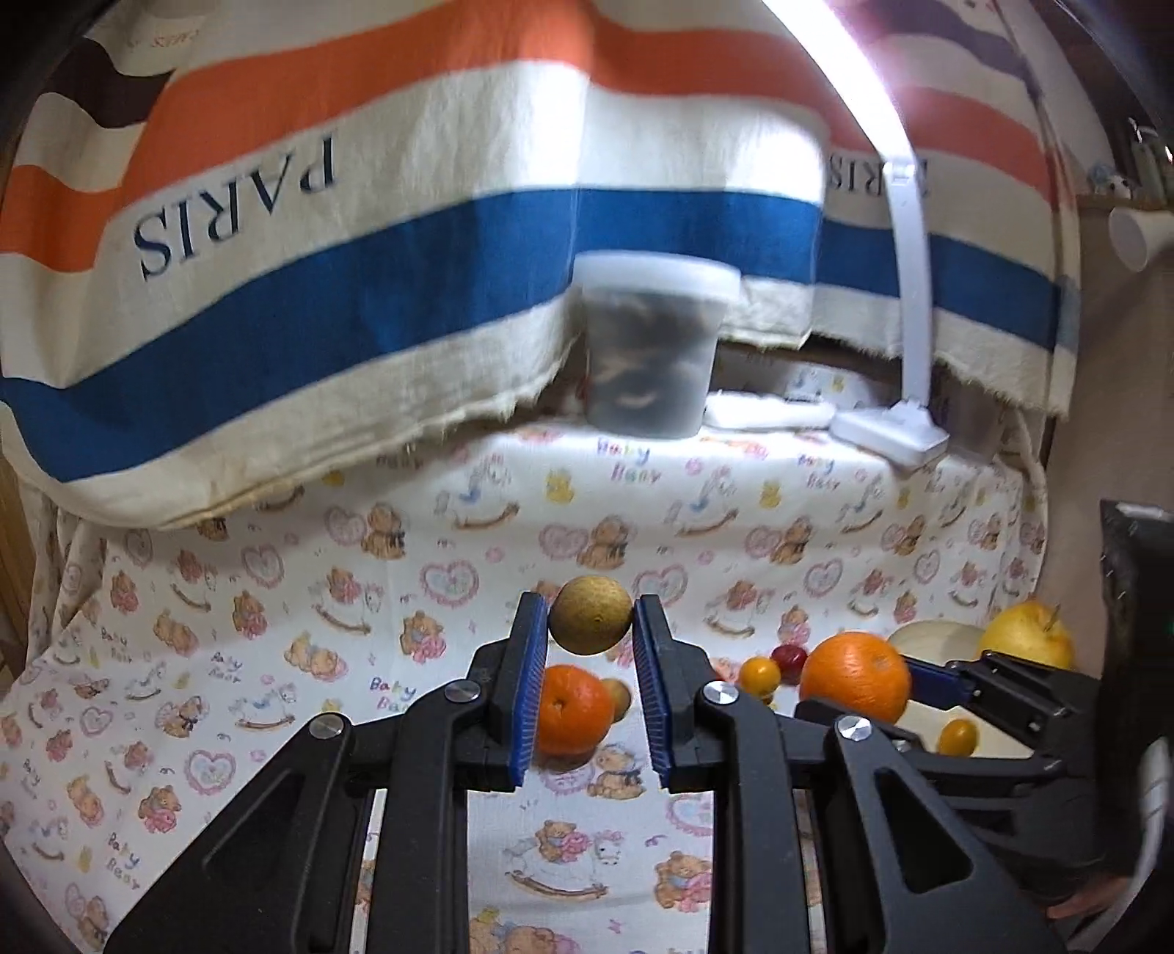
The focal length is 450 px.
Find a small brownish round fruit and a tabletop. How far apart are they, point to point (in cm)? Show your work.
Small brownish round fruit: pixel (591, 615), depth ≈ 11.6 cm
Tabletop: pixel (294, 661), depth ≈ 23.8 cm
Gap in the image plane ≈ 21.0 cm
Depth gap = 23.8 - 11.6 = 12.2 cm
Total distance = sqrt(gap in the image plane^2 + depth gap^2) = sqrt(21.0^2 + 12.2^2) = 24.3 cm
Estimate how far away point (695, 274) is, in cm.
22.1
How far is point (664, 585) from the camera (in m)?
0.283
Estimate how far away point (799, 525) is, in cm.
28.2
